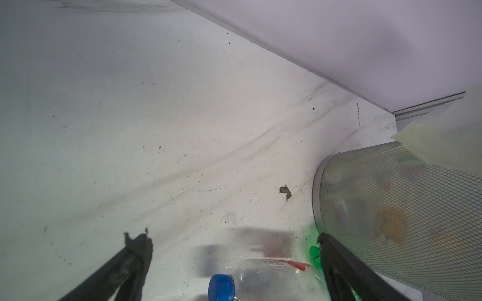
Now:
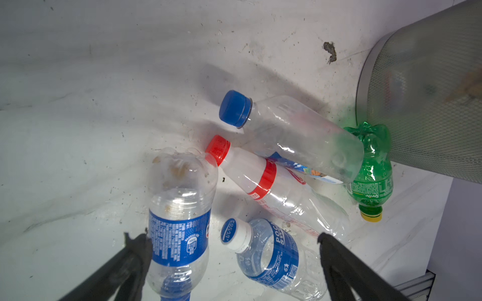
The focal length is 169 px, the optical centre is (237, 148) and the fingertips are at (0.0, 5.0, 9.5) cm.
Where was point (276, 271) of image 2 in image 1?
out of view
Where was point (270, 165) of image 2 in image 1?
out of view
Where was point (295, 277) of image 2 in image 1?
out of view
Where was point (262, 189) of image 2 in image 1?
out of view
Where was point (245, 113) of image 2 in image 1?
[230, 294]
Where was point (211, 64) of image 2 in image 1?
[197, 246]
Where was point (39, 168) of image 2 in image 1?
out of view
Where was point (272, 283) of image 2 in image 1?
out of view
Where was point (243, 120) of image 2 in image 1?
[231, 299]
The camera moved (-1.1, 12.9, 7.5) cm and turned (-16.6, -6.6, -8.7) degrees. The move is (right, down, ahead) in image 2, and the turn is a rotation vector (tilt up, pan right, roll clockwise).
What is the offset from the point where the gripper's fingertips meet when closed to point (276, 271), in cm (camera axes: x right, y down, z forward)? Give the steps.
In image 1: out of view, so can't triangulate
Estimated depth ≈ 18.6 cm
Right of the camera ≈ 4.3 cm
Down from the camera ≈ 12.7 cm
From the fingertips = (right, down, depth) − fingertips = (4.3, 12.7, 18.6) − (0.0, 5.0, 9.5) = (4.3, 7.7, 9.1) cm
Would the fingertips close on that exact spot? no
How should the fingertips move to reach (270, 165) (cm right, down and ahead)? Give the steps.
In image 1: out of view, so can't triangulate
Estimated depth ≈ 19.0 cm
Right of the camera = (x − centre x) × depth ÷ focal length = (270 − 237) × 19.0 ÷ 169 = 3.7 cm
Down from the camera = (y − centre y) × depth ÷ focal length = (165 − 148) × 19.0 ÷ 169 = 1.9 cm
From the fingertips = (right, down, depth) − fingertips = (3.7, 1.9, 19.0) − (0.0, 5.0, 9.5) = (3.7, -3.1, 9.5) cm
Would the fingertips close on that exact spot? no
